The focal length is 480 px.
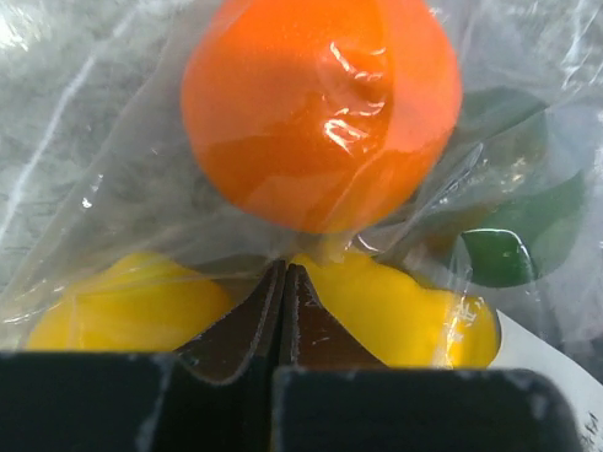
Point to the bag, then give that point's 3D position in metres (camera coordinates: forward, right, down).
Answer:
[144,183], at (0.160, -0.052, -0.014)

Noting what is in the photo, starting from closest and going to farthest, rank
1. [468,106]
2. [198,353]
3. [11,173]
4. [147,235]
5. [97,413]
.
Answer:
1. [97,413]
2. [198,353]
3. [11,173]
4. [147,235]
5. [468,106]

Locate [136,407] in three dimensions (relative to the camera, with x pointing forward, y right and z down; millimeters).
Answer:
(32, -11, 12)

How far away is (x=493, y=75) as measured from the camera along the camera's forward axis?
216 mm

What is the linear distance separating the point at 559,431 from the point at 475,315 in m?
0.138

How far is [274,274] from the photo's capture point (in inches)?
5.21

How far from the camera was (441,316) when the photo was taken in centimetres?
15.3

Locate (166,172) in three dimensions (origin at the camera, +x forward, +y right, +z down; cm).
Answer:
(16.3, -4.6, -1.8)

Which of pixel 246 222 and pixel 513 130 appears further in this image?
pixel 513 130

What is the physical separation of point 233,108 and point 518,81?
0.162 m

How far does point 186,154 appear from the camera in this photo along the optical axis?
16.4 cm

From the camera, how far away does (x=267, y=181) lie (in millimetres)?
127

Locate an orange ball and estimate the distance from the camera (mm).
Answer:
(322, 91), 118 mm

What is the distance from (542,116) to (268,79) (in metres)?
0.168

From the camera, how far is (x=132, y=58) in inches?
5.86

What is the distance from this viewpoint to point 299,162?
12.2 centimetres

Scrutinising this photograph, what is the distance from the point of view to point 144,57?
150 mm

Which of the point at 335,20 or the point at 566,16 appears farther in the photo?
the point at 566,16

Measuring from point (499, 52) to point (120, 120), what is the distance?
0.546ft
